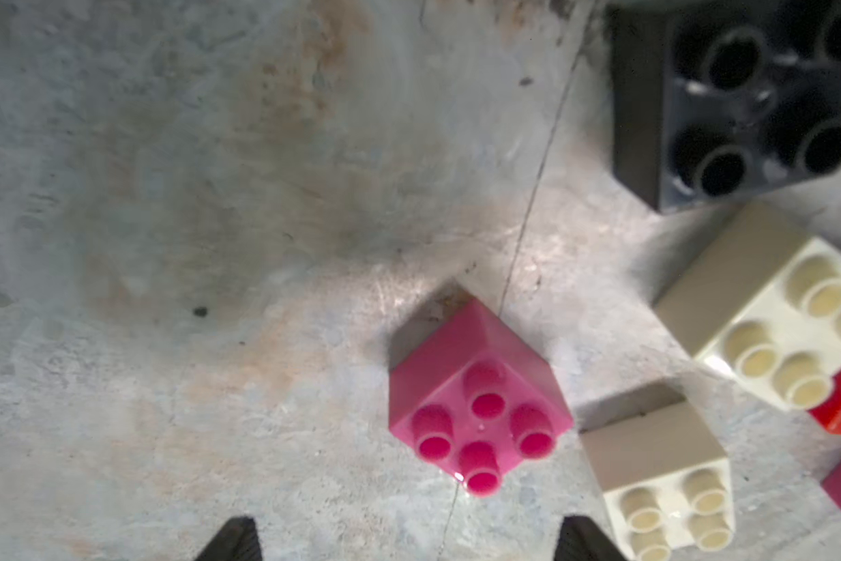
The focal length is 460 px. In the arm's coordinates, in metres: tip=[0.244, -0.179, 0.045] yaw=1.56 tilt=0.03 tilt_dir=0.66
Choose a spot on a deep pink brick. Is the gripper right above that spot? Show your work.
Deep pink brick: pixel (479, 411)
Going straight down, the gripper lands at: (402, 401)
Gap right in the picture: about 0.016 m
Gap up in the picture: about 0.018 m (measured parallel to the ground, though from here the point appears below the landing spot)
Picture right, in the arm's axes = (cos(yaw), sin(yaw)) = (cos(1.56), sin(1.56)) = (0.011, 1.000)
Picture up, in the arm's axes = (-sin(yaw), cos(yaw)) = (-1.000, 0.011)
Move = gap right * picture right + gap up * picture up = 0.016 * (0.011, 1.000) + 0.018 * (-1.000, 0.011) = (-0.018, 0.016) m
Goal = tip + move = (0.244, -0.179) + (-0.018, 0.016) = (0.226, -0.163) m
Length of the move = sqrt((-0.018)^2 + 0.016^2) = 0.024 m
Lined up (within 0.02 m)? 0.024 >= 0.02, so no
